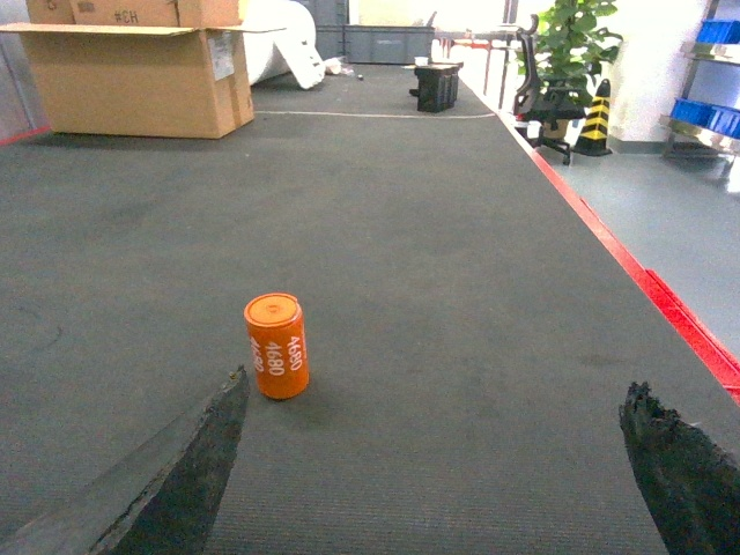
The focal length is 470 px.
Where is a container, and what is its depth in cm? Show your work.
Location: (273, 315)
Opposite edges: (269, 293), (289, 398)
Span in the image = √((289 − 269)² + (398 − 293)²) = 107 px
True span ≈ 9.1 cm
Distance from the camera = focal length × true span ÷ span in the image = 470 × 9.1 ÷ 107 = 40.0 cm
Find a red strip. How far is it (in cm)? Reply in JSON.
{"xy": [42, 130], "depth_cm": 125.3}
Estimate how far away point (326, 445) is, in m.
0.359
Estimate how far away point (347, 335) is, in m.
0.476
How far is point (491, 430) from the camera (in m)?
0.373
